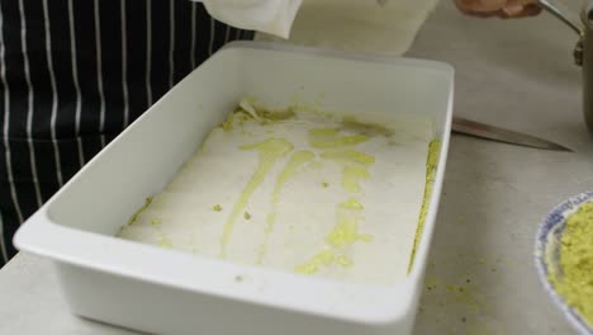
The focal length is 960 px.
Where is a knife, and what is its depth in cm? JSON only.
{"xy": [502, 135], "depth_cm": 95.1}
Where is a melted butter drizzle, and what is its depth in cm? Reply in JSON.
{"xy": [256, 179], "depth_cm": 82.3}
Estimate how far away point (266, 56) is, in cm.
93.7
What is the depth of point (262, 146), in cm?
87.0
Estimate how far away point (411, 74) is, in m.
0.913
